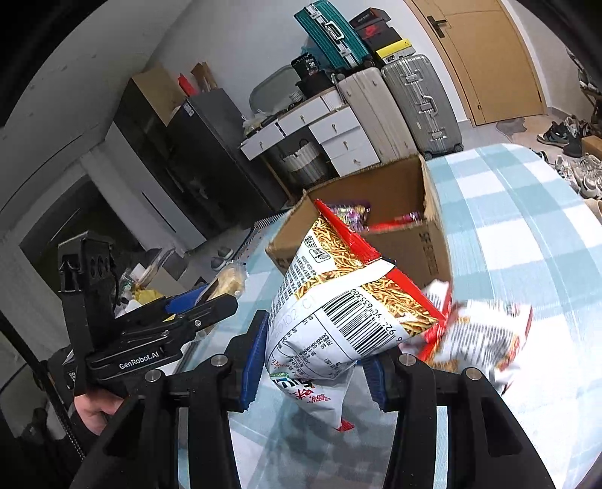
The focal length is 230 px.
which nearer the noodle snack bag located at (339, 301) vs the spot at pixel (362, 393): the noodle snack bag located at (339, 301)
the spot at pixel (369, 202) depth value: 34 cm
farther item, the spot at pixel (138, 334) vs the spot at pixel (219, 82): the spot at pixel (219, 82)
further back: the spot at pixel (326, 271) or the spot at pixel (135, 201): the spot at pixel (135, 201)
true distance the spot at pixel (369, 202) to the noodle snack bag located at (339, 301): 30 cm
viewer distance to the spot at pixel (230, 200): 225 cm
